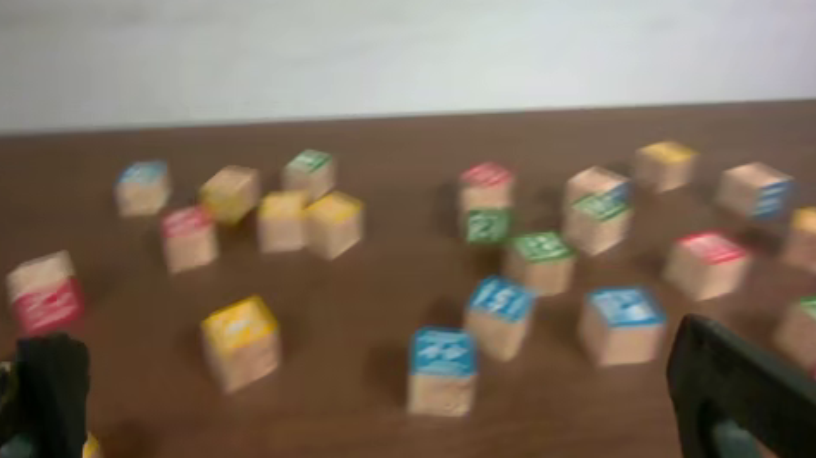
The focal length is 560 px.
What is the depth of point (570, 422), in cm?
28.8
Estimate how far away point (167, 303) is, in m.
0.37
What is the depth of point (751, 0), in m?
0.62
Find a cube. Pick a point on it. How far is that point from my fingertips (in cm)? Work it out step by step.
Where the fingertips would meet: at (354, 360), depth ≈ 9.5 cm
Cube: at (441, 352), depth ≈ 29.1 cm
Ahead = object depth - fingertip depth = 29.1 - 9.5 = 19.6 cm
Right of the fingertips ≈ 4.3 cm
Down from the fingertips ≈ 6.5 cm
Straight-line distance = √(ahead² + right² + down²) = √(19.6² + 4.3² + 6.5²) = 21.1 cm
